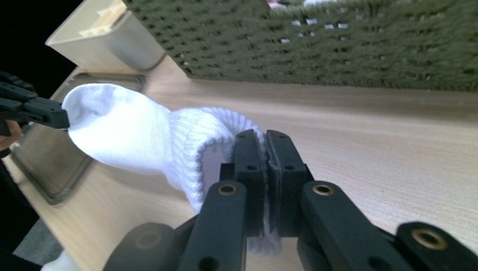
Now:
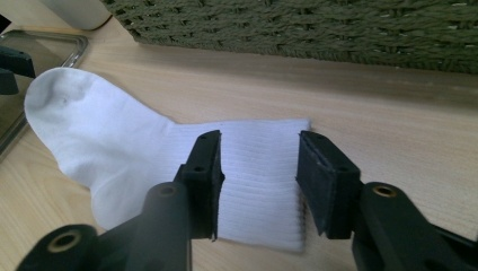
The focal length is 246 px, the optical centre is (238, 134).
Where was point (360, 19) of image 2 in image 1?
[390, 54]
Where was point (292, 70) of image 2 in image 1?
[331, 97]
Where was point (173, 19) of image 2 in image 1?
[224, 60]
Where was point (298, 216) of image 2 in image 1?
hidden
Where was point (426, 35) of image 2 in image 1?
[451, 64]
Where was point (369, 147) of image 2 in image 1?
[408, 161]
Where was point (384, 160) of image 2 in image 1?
[424, 172]
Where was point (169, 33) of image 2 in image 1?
[219, 70]
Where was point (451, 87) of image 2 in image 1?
out of view
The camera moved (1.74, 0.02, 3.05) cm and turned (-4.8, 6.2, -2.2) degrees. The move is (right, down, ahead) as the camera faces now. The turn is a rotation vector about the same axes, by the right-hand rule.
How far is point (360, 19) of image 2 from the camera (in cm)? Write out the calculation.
Match in image 1: (390, 54)
Lens distortion: small
Without the rotation = (390, 54) rotated by (4.8, -6.2, 2.2) degrees = (362, 41)
Disparity in y = 41 - 19 = 22 px
Pixels from centre = 41 - 134 = -93 px
Depth = (focal length · move down - pixels from centre · move ahead) / disparity = (246 · 0.02 - (-93) · 3.05) / 22 = (4.92 - (-283.65)) / 22 = 288.57 / 22 = 13.1 cm
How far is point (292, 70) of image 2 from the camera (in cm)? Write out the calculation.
Match in image 1: (331, 97)
Lens distortion: small
Without the rotation = (331, 97) rotated by (4.8, -6.2, 2.2) degrees = (305, 80)
Disparity in x = 305 - 292 = 13 px
Pixels from centre = 305 - 238 = 67 px
Depth = (focal length · move right - pixels from centre · move ahead) / disparity = (246 · 1.74 - 67 · 3.05) / 13 = (428.04 - 204.35) / 13 = 223.69 / 13 = 17.2 cm
